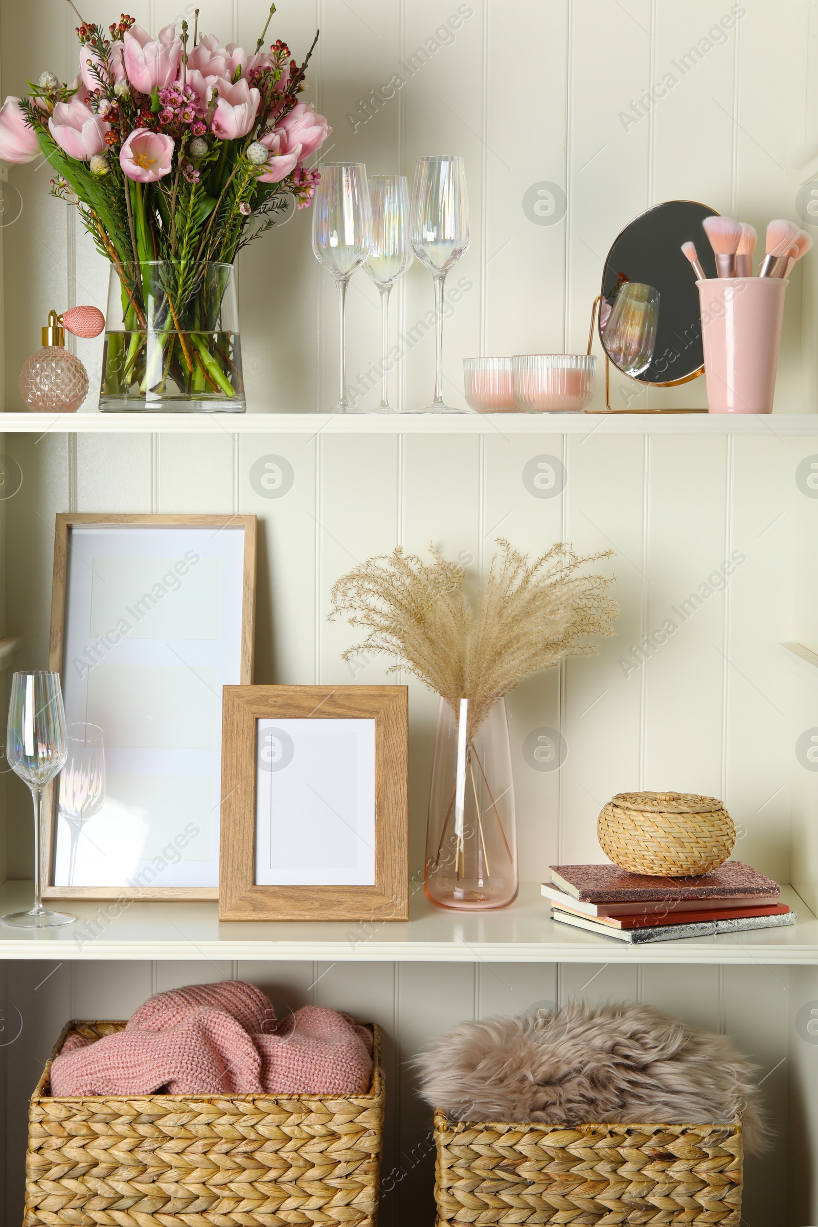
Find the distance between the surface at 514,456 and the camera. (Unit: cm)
166.4
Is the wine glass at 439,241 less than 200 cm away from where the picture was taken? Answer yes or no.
yes
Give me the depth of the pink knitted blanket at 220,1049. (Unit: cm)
151.8
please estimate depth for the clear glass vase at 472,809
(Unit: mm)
1580
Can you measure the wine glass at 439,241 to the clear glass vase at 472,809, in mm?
537
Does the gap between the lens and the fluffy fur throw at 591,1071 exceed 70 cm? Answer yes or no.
yes
